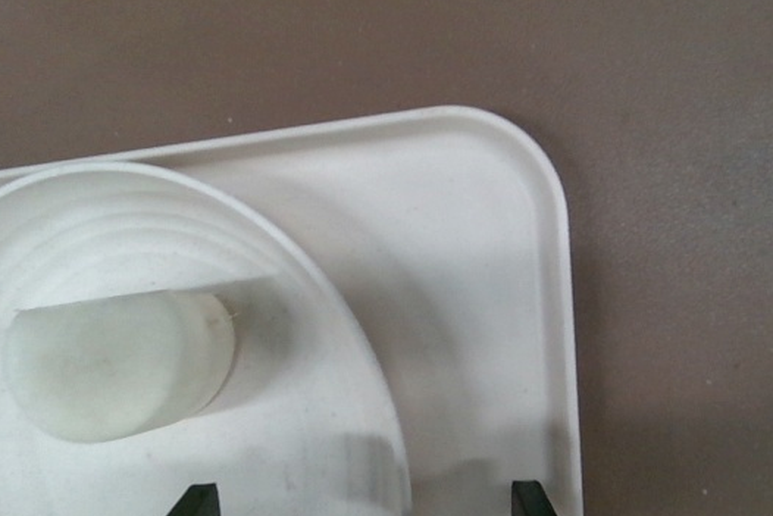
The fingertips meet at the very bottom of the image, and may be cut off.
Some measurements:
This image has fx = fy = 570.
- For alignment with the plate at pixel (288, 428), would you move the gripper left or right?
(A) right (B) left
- B
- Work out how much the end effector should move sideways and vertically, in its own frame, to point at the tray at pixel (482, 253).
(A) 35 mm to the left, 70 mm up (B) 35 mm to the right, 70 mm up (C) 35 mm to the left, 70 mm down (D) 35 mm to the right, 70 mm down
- B
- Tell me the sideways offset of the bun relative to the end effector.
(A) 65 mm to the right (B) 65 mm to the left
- B
